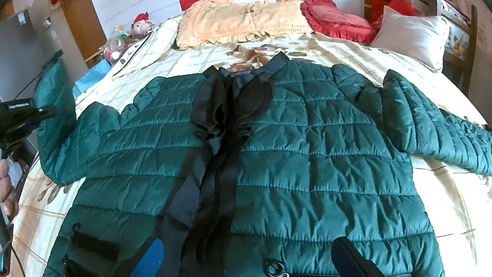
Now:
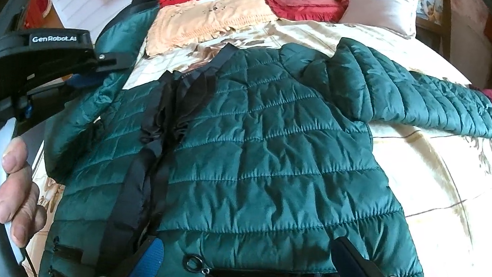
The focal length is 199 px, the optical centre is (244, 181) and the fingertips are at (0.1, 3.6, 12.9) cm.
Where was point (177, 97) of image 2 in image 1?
[233, 97]
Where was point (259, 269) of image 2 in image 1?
[336, 274]
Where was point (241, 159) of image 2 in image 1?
[310, 171]
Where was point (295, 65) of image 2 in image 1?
[350, 88]
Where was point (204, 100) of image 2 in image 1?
[262, 105]
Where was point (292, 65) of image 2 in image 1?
[347, 88]
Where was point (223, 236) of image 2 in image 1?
[302, 243]
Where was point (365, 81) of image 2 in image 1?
[412, 118]
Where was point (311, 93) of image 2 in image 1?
[366, 120]
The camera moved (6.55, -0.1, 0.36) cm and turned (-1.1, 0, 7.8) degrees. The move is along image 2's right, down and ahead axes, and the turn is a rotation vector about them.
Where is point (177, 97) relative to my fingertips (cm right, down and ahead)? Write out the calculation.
In image 1: (233, 97)
Lens distortion: too large to triangulate
Estimated depth ≈ 25.9 cm
Right of the camera ≈ -9.7 cm
Down from the camera ≈ -12.1 cm
Offset = (right, down, depth) − fingertips = (-9.7, -12.1, 25.9) − (0.1, 3.6, 12.9) = (-9.8, -15.7, 13.0) cm
If I closed now, would that point be between the fingertips? no
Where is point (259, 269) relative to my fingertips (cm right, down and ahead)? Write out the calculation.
In image 1: (336, 274)
Lens distortion: too large to triangulate
Estimated depth ≈ 12.1 cm
Right of the camera ≈ 1.0 cm
Down from the camera ≈ 5.7 cm
Offset = (right, down, depth) − fingertips = (1.0, 5.7, 12.1) − (0.1, 3.6, 12.9) = (0.9, 2.1, -0.8) cm
If I closed now, would that point be between the fingertips? maybe
